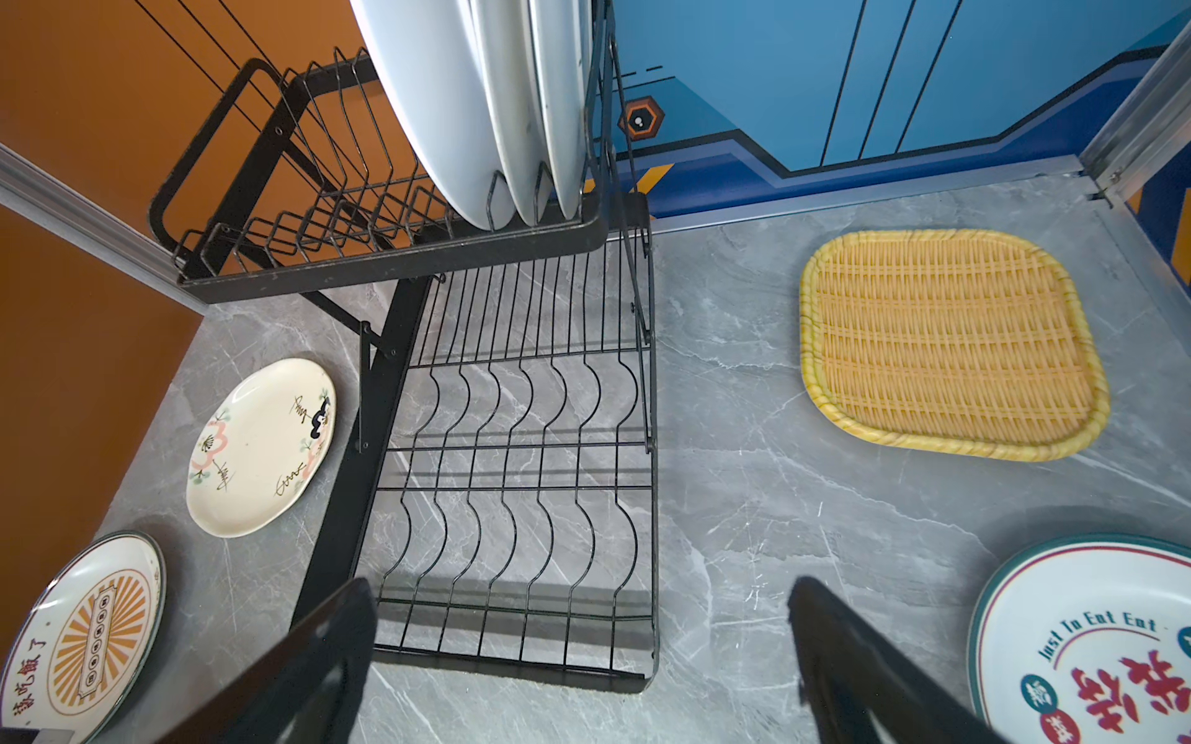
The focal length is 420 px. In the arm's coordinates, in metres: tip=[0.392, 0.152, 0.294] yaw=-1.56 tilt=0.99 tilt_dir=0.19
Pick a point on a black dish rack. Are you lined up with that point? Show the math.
Black dish rack: at (494, 502)
Where the gripper would land if it went straight down: (676, 609)
Error right in the image ~ -0.167 m
Error up in the image ~ 0.085 m
Image right, in the arm's axes = (cos(yaw), sin(yaw)) = (cos(-1.56), sin(-1.56)) = (0.011, -1.000)
Image up, in the arm's axes = (-sin(yaw), cos(yaw)) = (1.000, 0.011)
Move = error right * image right + error up * image up = -0.167 * (0.011, -1.000) + 0.085 * (1.000, 0.011) = (0.083, 0.168) m
New position = tip + move = (0.392, 0.152) + (0.083, 0.168) = (0.475, 0.320) m
Length of the move = sqrt(0.083**2 + 0.168**2) = 0.187 m
Lined up (within 0.02 m)? 0.187 >= 0.02, so no
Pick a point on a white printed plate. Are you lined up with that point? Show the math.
White printed plate: at (1056, 639)
Where the gripper would land if it went straight down: (676, 609)
Error right in the image ~ 0.240 m
Error up in the image ~ -0.015 m
Image right, in the arm's axes = (cos(yaw), sin(yaw)) = (cos(-1.56), sin(-1.56)) = (0.011, -1.000)
Image up, in the arm's axes = (-sin(yaw), cos(yaw)) = (1.000, 0.011)
Move = error right * image right + error up * image up = 0.240 * (0.011, -1.000) + (-0.015) * (1.000, 0.011) = (-0.012, -0.240) m
New position = tip + move = (0.392, 0.152) + (-0.012, -0.240) = (0.380, -0.088) m
Length of the move = sqrt((-0.012)**2 + (-0.240)**2) = 0.240 m
Lined up (within 0.02 m)? 0.240 >= 0.02, so no
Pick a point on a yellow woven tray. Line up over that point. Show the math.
Yellow woven tray: at (949, 349)
Where the gripper would land if it went straight down: (676, 609)
Error right in the image ~ 0.251 m
Error up in the image ~ 0.184 m
Image right, in the arm's axes = (cos(yaw), sin(yaw)) = (cos(-1.56), sin(-1.56)) = (0.011, -1.000)
Image up, in the arm's axes = (-sin(yaw), cos(yaw)) = (1.000, 0.011)
Move = error right * image right + error up * image up = 0.251 * (0.011, -1.000) + 0.184 * (1.000, 0.011) = (0.187, -0.249) m
New position = tip + move = (0.392, 0.152) + (0.187, -0.249) = (0.579, -0.097) m
Length of the move = sqrt(0.187**2 + (-0.249)**2) = 0.311 m
Lined up already (within 0.02 m)? 0.311 >= 0.02, so no
